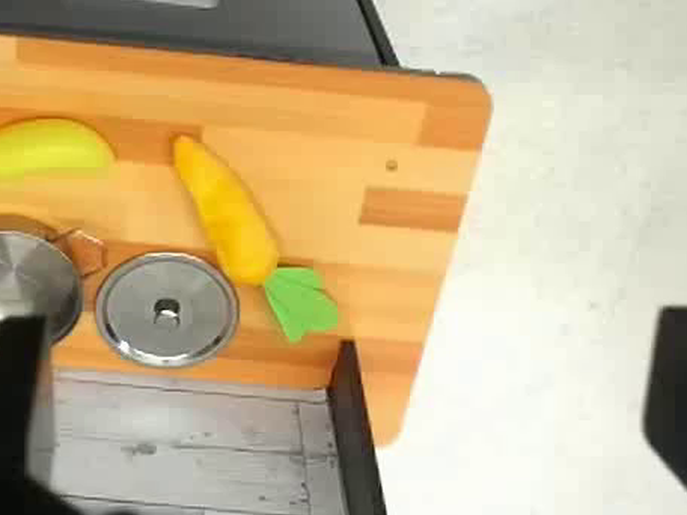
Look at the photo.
Is point <445, 363> or point <457, 125> the nearer one?
Point <457, 125>.
Is point <493, 289> or the orange-yellow carrot at <229, 213> the nearer one?
The orange-yellow carrot at <229, 213>.
The metal lid at <166, 310> — depth, in centimetres? Round it. Say it as you would aloud.
Seventy-four centimetres.
How far from the orange-yellow carrot at <229, 213> is the metal lid at <166, 310>, in centimetres? Round it. Say it as you would aloud.
Nine centimetres.
how far is point <341, 139> from point <175, 204> in real life
(in centimetres) Round it. Say it as you would aloud.
Eleven centimetres.
